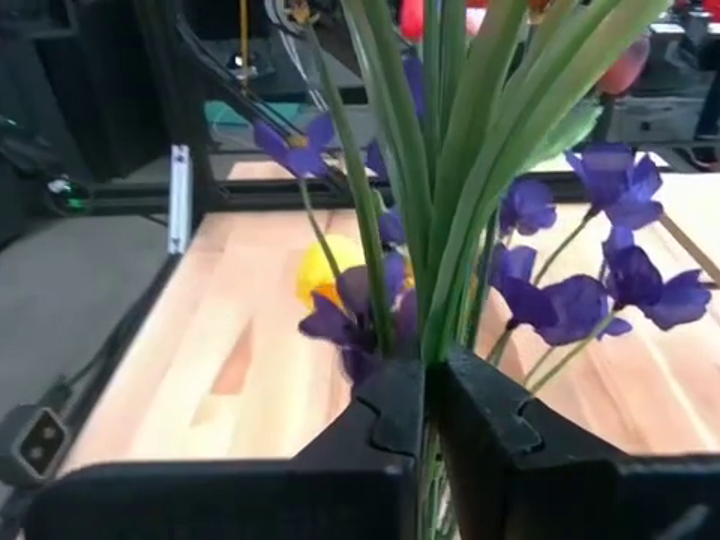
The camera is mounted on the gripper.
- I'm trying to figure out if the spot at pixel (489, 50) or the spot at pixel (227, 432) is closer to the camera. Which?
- The spot at pixel (489, 50)
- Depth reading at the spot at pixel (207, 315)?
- 55.9 centimeters
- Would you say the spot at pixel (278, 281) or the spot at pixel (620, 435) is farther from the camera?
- The spot at pixel (278, 281)
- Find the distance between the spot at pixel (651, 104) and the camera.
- 332.9 centimeters
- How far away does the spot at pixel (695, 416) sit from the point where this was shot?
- 40.4 centimeters
